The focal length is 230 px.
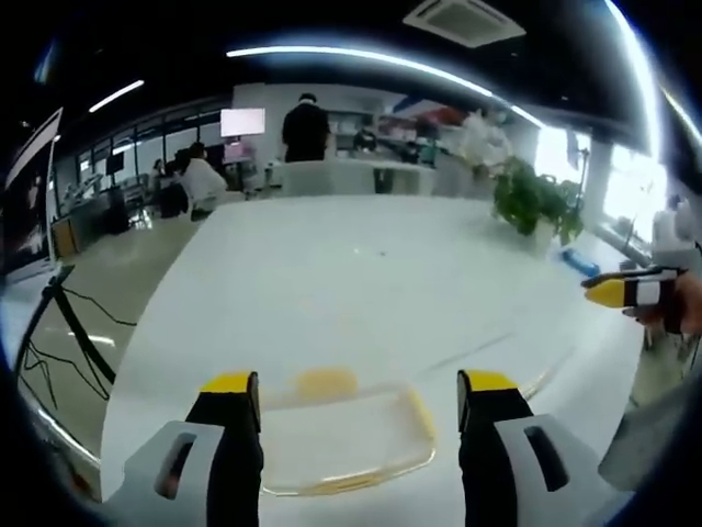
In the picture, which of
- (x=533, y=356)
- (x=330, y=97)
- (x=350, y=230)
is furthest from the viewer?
(x=330, y=97)

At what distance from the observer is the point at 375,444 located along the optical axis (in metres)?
0.181

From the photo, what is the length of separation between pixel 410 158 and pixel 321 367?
15.641ft

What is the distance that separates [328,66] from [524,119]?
4.042 m

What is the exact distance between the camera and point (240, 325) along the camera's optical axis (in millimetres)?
322

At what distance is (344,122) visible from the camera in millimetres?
4066

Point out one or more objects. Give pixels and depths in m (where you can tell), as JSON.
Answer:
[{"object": "yellow latch", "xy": [326, 382], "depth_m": 0.248}, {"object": "white table", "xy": [362, 286], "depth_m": 0.434}, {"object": "clear plastic food container", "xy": [346, 438]}]

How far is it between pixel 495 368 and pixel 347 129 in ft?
15.900

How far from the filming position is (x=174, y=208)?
298.7 centimetres

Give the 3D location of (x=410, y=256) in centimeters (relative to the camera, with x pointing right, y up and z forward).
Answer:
(12.8, 2.0, 55.3)

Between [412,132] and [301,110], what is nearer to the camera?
[301,110]

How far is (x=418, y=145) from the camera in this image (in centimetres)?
427.5

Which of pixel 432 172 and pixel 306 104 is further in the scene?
pixel 432 172

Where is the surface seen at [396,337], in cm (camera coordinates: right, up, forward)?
(5.6, -10.4, 32.0)

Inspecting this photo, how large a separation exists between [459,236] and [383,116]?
4.497 m

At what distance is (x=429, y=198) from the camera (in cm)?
119.8

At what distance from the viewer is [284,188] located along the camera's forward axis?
96.9 cm

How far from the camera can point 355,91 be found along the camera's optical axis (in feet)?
12.357
